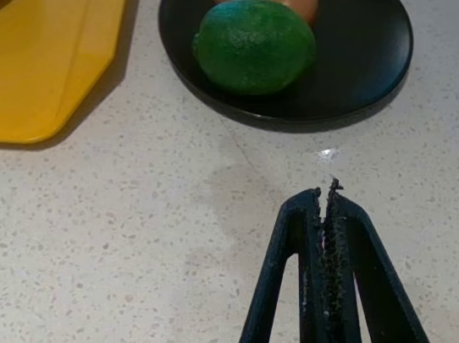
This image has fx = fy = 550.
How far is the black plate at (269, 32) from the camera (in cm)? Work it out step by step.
Physical size: about 19.9 cm
Endpoints: (160, 32), (411, 32)
Size in the image = 411 - 160 = 251 px
Distance from the camera = focal length * physical size / size in the image = 550 * 19.9 / 251 = 43.6 cm
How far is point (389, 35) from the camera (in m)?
0.441
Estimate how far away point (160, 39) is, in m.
0.433
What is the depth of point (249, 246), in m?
0.357
